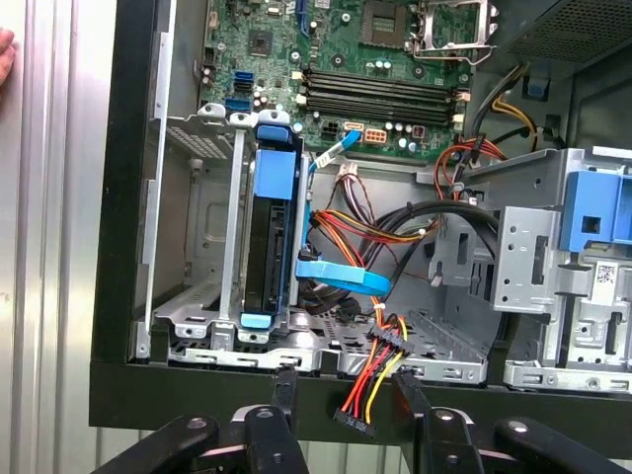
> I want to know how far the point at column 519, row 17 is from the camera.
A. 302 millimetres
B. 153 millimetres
A. 302 millimetres
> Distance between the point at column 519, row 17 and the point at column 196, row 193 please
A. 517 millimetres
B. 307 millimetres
B. 307 millimetres
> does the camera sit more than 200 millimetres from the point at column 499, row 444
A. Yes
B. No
B. No
